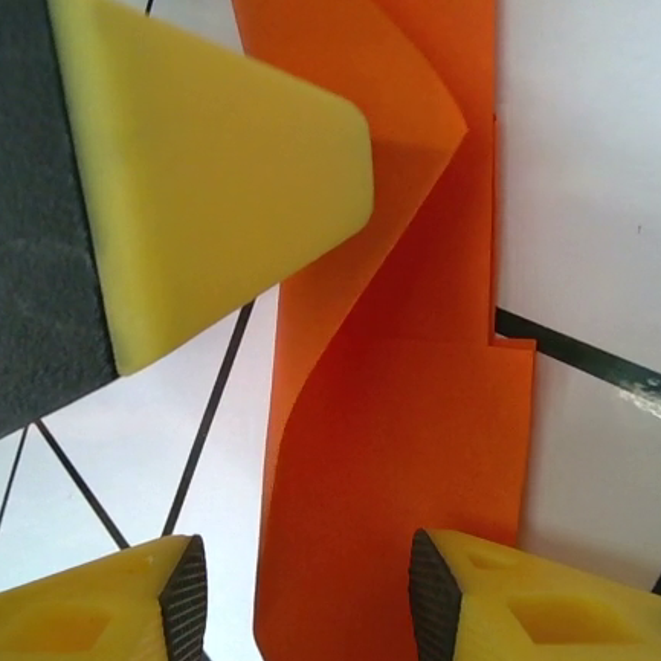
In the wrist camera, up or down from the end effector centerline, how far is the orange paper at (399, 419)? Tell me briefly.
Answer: The orange paper is 1.2 cm up.
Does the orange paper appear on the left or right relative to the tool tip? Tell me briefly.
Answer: Right, I think.
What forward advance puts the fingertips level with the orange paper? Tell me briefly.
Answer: The orange paper is 2.3 cm ahead.
